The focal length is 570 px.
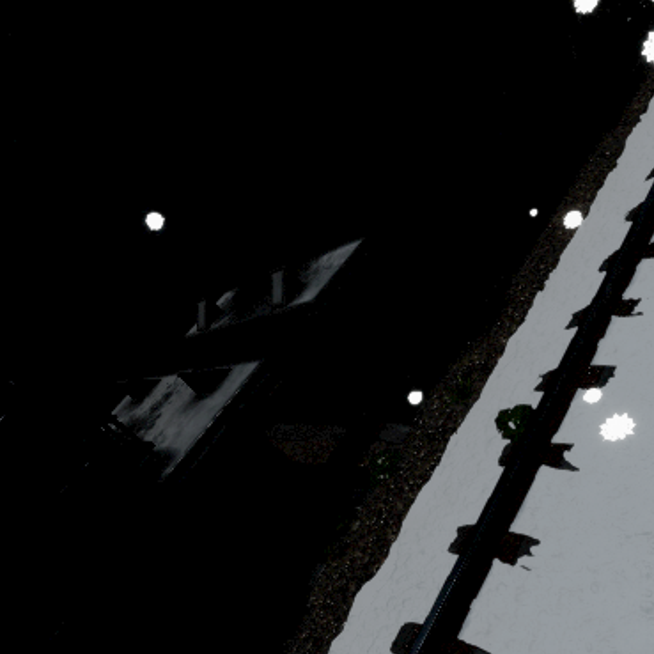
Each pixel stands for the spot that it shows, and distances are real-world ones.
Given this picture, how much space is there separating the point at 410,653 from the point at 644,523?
1.53m

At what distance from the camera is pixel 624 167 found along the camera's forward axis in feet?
22.1

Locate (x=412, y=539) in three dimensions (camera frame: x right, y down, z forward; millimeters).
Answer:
(658, 1649, 4146)

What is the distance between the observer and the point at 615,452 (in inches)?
135

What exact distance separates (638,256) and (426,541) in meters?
3.11

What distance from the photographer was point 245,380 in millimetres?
4396

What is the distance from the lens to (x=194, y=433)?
4218 millimetres

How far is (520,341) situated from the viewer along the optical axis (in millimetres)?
5297

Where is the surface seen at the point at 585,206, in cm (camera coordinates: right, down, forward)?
(301, -135, 663)

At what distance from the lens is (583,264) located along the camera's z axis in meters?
5.52

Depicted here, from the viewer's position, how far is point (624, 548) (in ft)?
9.55

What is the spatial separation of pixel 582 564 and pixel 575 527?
26 cm

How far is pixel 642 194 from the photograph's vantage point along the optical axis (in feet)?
19.1

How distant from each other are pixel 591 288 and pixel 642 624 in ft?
10.6

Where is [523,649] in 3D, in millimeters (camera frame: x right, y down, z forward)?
(1069, 1755, 2795)

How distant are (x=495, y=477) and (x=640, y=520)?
3.73 feet

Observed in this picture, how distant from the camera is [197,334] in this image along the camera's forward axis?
674cm
